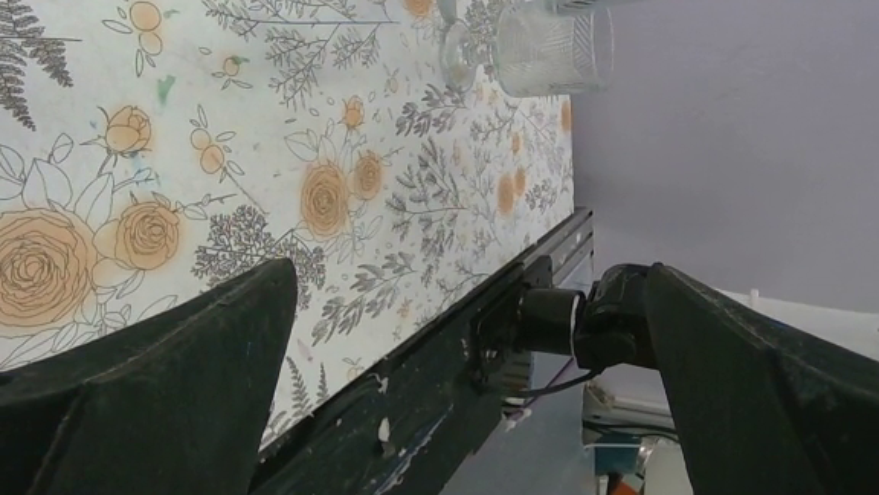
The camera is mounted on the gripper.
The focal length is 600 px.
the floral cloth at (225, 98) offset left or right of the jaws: 10.8 centimetres to the left
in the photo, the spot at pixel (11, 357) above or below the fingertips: below
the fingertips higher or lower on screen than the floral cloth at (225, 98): lower
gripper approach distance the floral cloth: 11.8 centimetres
